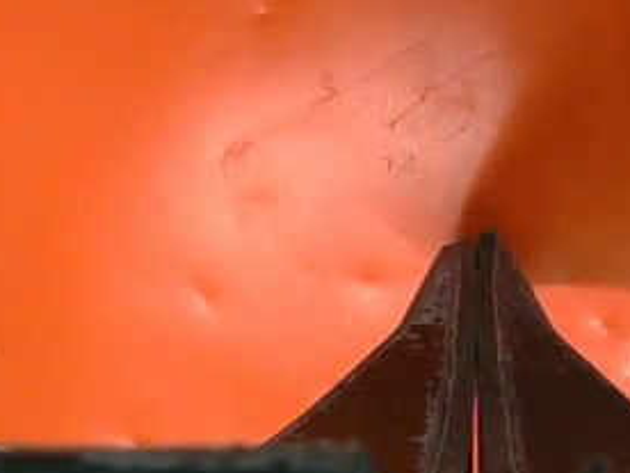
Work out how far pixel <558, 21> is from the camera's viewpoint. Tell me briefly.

The depth of pixel <558, 21> is 15.0cm.

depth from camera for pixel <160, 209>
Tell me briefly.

The distance from the camera to pixel <160, 209> is 18.8cm.

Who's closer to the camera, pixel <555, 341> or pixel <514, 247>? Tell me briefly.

Of pixel <514, 247> and pixel <555, 341>, the one nearer the lens is pixel <555, 341>.

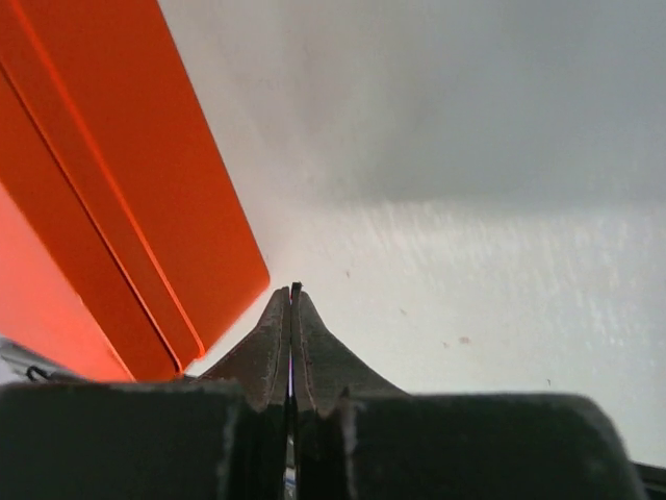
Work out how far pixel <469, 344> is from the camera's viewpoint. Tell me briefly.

The depth of pixel <469, 344> is 17.4cm.

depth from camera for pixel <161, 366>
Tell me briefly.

The distance from the camera to pixel <161, 366> is 16.6cm.

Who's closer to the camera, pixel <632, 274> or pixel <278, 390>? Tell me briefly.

Of pixel <278, 390> and pixel <632, 274>, the one nearer the lens is pixel <278, 390>.

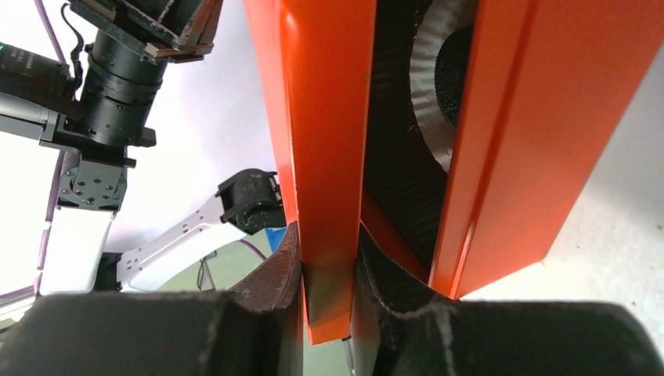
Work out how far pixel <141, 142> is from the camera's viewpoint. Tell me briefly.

The depth of pixel <141, 142> is 35.2cm.

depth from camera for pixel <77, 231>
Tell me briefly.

The distance from the camera to pixel <77, 231> is 37.5cm.

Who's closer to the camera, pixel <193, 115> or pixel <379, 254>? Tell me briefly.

Of pixel <379, 254> and pixel <193, 115>, the one nearer the lens is pixel <379, 254>.

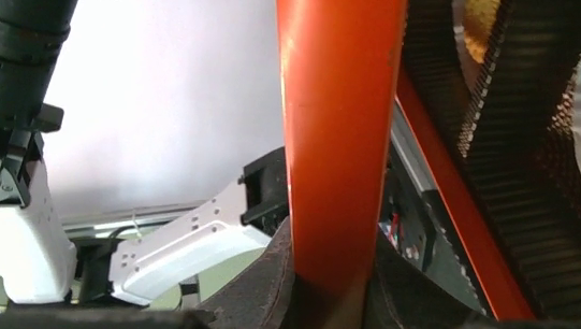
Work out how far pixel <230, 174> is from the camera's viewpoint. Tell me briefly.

The depth of pixel <230, 174> is 83.5cm.

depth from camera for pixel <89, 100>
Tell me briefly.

The distance from the camera to pixel <89, 100> is 72.1cm.

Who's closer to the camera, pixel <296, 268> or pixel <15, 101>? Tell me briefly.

Of pixel <15, 101> and pixel <296, 268>, the one nearer the lens is pixel <296, 268>.

